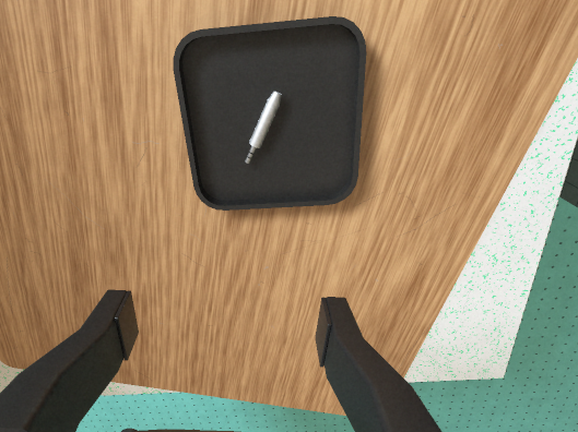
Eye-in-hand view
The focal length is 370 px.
Taken left-right from the claw, the tray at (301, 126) is located 4.1 centimetres to the right.
Centering the tool tip on the plug calls for a sideways translation of 1.6 centimetres to the right.
The lateral correction needed for the point at (291, 150) is to the right.
The separation between the fingertips and the point at (286, 133) measures 15.3 centimetres.
The gripper's remaining advance to be level with the tray is 14.5 centimetres.
